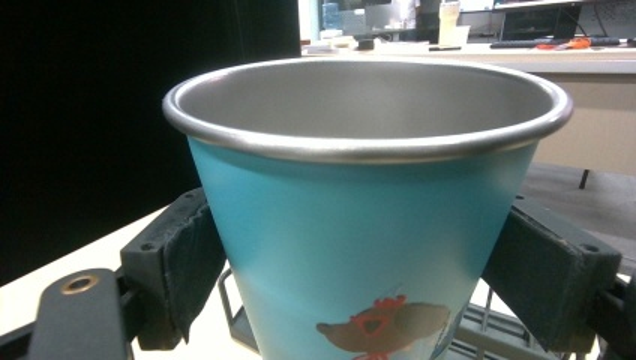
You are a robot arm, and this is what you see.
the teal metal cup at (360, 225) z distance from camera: 5.0 centimetres
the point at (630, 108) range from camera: 112.6 centimetres
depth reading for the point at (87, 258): 39.3 centimetres
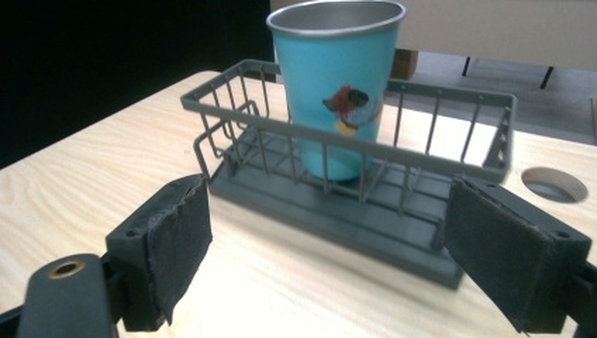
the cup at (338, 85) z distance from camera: 18.1 centimetres
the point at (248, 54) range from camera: 144.2 centimetres
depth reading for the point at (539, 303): 6.3 centimetres
